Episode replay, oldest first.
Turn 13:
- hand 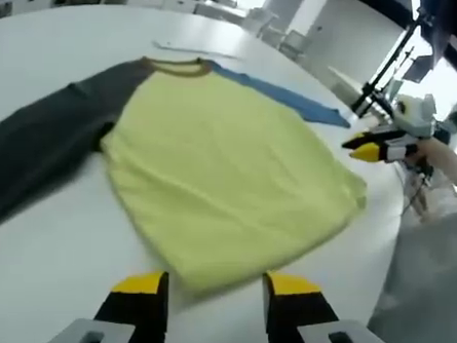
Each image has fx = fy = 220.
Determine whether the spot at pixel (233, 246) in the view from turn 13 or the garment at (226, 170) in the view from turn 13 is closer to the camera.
the spot at pixel (233, 246) in the view from turn 13

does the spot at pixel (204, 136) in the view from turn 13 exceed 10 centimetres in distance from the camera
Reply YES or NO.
YES

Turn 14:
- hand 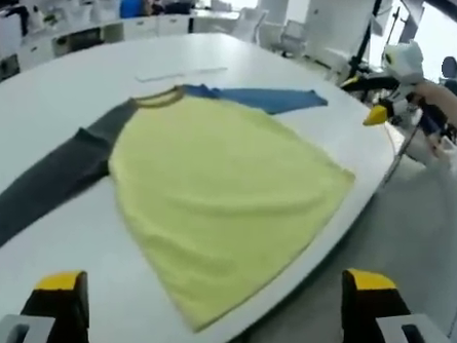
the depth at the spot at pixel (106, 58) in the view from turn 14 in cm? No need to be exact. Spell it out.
sixty-seven centimetres

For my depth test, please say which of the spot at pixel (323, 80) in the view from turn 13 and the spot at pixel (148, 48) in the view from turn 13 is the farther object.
the spot at pixel (323, 80) in the view from turn 13

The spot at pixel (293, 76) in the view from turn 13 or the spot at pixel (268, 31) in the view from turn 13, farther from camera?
the spot at pixel (268, 31) in the view from turn 13

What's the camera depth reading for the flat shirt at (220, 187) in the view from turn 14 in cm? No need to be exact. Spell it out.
thirty-one centimetres

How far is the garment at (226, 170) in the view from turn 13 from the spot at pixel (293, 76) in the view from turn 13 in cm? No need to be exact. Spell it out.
sixty-one centimetres

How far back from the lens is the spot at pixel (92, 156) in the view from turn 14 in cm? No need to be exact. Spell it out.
thirty centimetres

